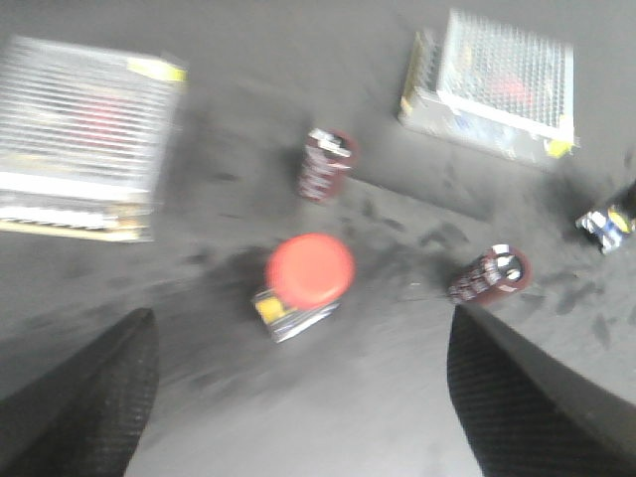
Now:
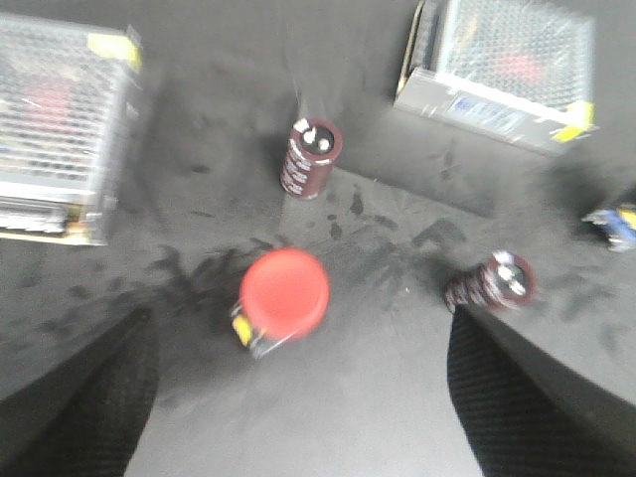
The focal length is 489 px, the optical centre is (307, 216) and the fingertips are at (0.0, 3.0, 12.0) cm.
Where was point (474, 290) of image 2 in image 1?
[475, 279]
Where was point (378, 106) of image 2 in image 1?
[385, 125]
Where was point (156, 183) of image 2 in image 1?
[189, 189]
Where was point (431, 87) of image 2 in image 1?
[435, 107]
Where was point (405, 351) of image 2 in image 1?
[414, 337]
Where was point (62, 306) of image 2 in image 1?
[107, 294]
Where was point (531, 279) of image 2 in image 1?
[526, 268]
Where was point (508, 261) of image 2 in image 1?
[505, 252]
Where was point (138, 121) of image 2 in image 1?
[173, 134]
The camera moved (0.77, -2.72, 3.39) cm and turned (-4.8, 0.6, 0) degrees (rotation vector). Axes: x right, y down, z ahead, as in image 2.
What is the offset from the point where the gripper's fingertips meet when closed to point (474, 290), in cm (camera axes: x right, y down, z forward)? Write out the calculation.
In image 1: (475, 279)
Lens distortion: small
With the camera's turn undone = (475, 279) rotated by (4.8, -0.6, 0) degrees = (468, 238)
Disparity in y = 238 − 290 = -52 px
Pixels from centre = 238 − 216 = 22 px
Depth = (focal length × move down − pixels from centre × move ahead) / disparity = (489 × (-2.72) − 22 × 3.39) / (-52) = (-1330.08 − 74.58) / (-52) = -1404.66 / (-52) = 27.0 cm
Right of the camera = (x − centre x) × depth / focal length = (474 − 307) × 27.0 / 489 = 9.2 cm
Down from the camera = (y − centre y) × depth / focal length = (290 − 216) × 27.0 / 489 = 4.1 cm
From the fingertips = (right, down, depth) − fingertips = (9.2, 4.1, 27.0) − (0.0, 3.0, 12.0) = (9.2, 1.1, 15.0) cm
If I closed now, would that point be between the fingertips? no
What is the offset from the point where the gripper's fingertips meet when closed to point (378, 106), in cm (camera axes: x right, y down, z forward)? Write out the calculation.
In image 1: (385, 125)
Lens distortion: small
With the camera's turn undone = (385, 125) rotated by (4.8, -0.6, 0) degrees = (381, 82)
Disparity in y = 82 − 106 = -24 px
Pixels from centre = 82 − 216 = -134 px
Depth = (focal length × move down − pixels from centre × move ahead) / disparity = (489 × (-2.72) − (-134) × 3.39) / (-24) = (-1330.08 − (-454.26)) / (-24) = -875.82 / (-24) = 36.5 cm
Right of the camera = (x − centre x) × depth / focal length = (378 − 307) × 36.5 / 489 = 5.3 cm
Down from the camera = (y − centre y) × depth / focal length = (106 − 216) × 36.5 / 489 = -8.2 cm
From the fingertips = (right, down, depth) − fingertips = (5.3, -8.2, 36.5) − (0.0, 3.0, 12.0) = (5.3, -11.2, 24.5) cm
If I closed now, would that point be between the fingertips? no
